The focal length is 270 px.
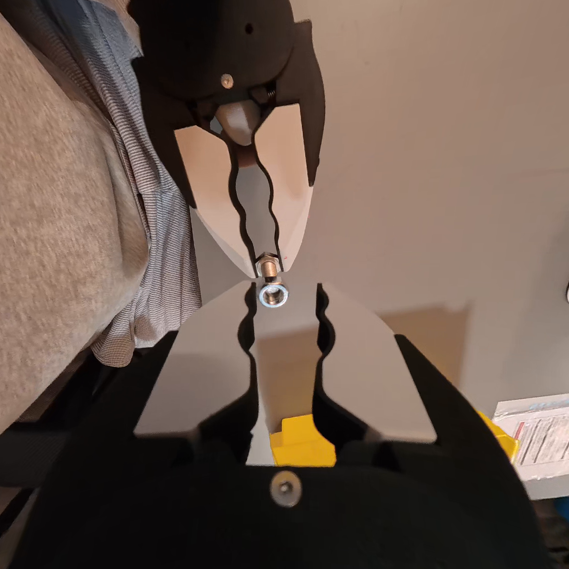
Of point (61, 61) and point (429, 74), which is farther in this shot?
point (61, 61)

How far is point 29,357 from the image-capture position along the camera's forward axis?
0.18 meters

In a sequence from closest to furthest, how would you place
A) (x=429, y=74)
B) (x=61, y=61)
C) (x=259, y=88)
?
(x=259, y=88)
(x=429, y=74)
(x=61, y=61)

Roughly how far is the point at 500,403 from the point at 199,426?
1.788 feet

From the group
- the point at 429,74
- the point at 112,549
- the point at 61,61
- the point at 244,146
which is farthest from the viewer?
the point at 61,61

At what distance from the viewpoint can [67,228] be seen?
22.4cm

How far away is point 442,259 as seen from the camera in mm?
333

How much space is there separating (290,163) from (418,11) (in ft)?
0.73

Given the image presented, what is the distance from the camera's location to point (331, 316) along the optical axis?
0.10m

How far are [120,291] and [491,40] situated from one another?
0.41 meters

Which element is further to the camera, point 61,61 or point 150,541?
point 61,61

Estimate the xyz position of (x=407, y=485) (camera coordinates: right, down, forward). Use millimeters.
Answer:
(23, 38, 49)

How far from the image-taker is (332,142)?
10.96 inches

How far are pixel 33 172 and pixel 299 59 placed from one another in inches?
8.64

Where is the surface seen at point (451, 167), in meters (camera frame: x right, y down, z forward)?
(0.180, -0.123, 0.297)

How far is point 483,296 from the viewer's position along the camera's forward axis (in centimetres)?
35.5

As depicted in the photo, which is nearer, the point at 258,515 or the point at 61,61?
the point at 258,515

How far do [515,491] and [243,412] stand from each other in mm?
60

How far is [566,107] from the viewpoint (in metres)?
0.29

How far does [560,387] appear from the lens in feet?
1.40

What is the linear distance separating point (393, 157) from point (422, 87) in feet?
0.21

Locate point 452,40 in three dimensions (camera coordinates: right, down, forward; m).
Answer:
(0.153, -0.219, 0.259)

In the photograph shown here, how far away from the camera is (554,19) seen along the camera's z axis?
0.26 m
